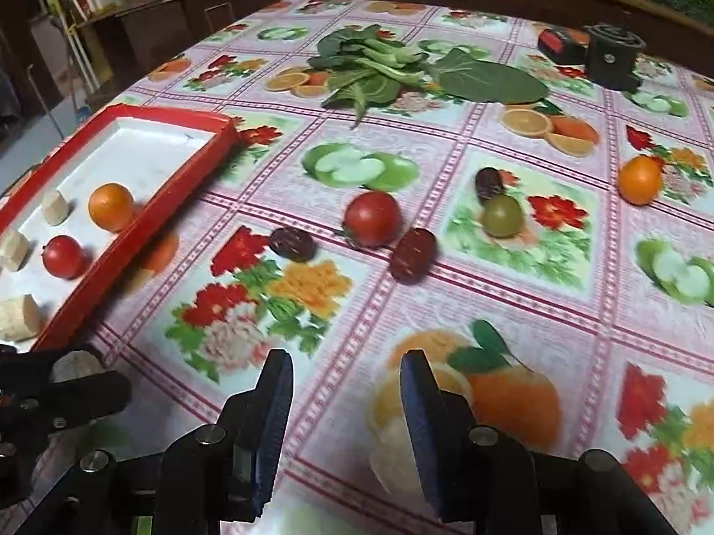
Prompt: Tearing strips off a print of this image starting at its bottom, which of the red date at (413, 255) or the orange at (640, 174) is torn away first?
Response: the red date

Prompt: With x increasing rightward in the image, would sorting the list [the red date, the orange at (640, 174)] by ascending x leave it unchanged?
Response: yes

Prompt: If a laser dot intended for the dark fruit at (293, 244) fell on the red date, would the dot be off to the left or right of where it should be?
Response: right

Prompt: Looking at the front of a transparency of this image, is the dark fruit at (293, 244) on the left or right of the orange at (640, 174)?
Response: left

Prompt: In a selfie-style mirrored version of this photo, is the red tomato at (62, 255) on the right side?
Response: yes

